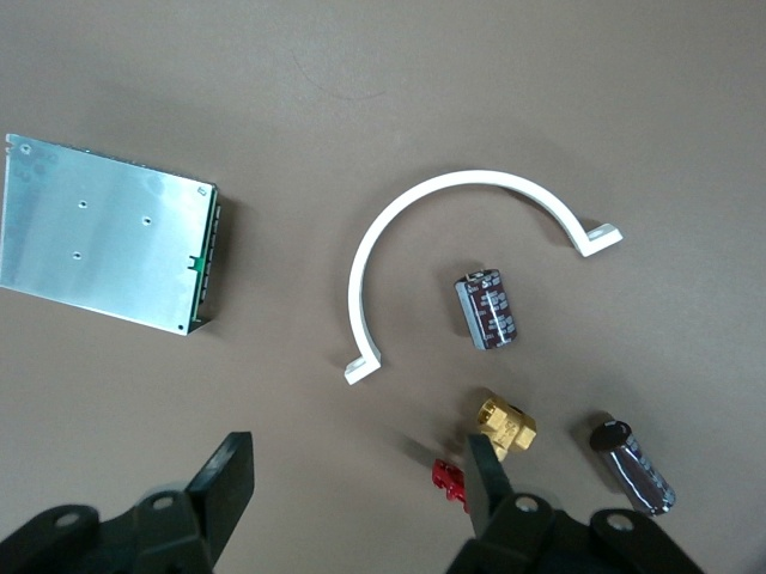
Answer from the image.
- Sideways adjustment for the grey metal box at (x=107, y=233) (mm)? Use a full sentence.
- The off-center distance of the grey metal box at (x=107, y=233) from the gripper centerline is 164 millimetres left.
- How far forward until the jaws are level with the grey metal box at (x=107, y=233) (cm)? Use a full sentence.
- To be level with the grey metal box at (x=107, y=233), the gripper must still advance 13.0 centimetres.
